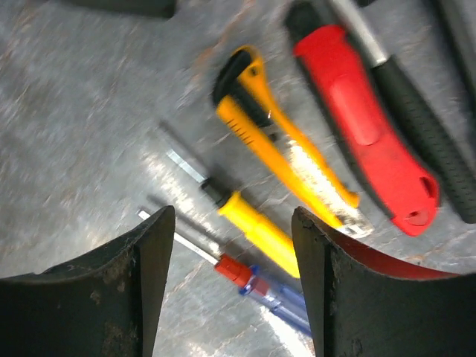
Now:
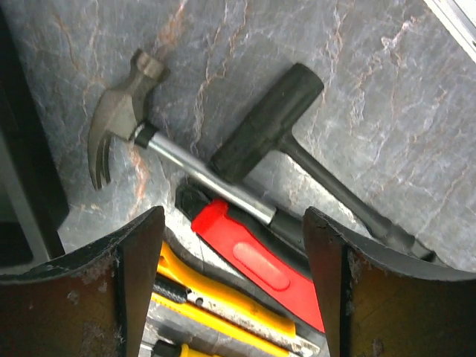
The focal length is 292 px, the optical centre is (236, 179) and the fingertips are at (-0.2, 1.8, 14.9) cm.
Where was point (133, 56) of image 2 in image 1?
out of view
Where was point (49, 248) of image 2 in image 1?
out of view
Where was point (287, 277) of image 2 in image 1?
[378, 129]
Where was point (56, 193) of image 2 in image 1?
out of view
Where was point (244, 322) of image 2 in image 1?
[308, 177]
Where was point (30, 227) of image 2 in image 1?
out of view
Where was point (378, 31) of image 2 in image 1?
out of view
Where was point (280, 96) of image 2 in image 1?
out of view
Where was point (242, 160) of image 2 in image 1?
out of view
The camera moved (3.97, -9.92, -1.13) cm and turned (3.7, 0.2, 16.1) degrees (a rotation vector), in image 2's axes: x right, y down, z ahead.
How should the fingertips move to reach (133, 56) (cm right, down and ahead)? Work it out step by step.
Same point in image 1: out of view, so can't triangulate
Estimated depth: about 15.0 cm
Right of the camera = (x - centre x) * depth / focal length = (133 - 236) * 15.0 / 292 = -5.3 cm
Down from the camera = (y - centre y) * depth / focal length = (56 - 179) * 15.0 / 292 = -6.3 cm
From the fingertips = (right, down, depth) - fingertips = (-5.3, -6.3, 15.0) - (-0.2, 1.8, 14.9) = (-5.1, -8.1, 0.1) cm
Would closing now pinch that exact spot? no
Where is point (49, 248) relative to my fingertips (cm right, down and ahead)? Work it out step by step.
Same point in image 1: out of view, so can't triangulate
Estimated depth: about 14.0 cm
Right of the camera = (x - centre x) * depth / focal length = (49 - 236) * 14.0 / 292 = -9.0 cm
Down from the camera = (y - centre y) * depth / focal length = (248 - 179) * 14.0 / 292 = 3.3 cm
From the fingertips = (right, down, depth) - fingertips = (-9.0, 3.3, 14.0) - (-0.2, 1.8, 14.9) = (-8.8, 1.5, -0.9) cm
Would closing now pinch that exact spot? no
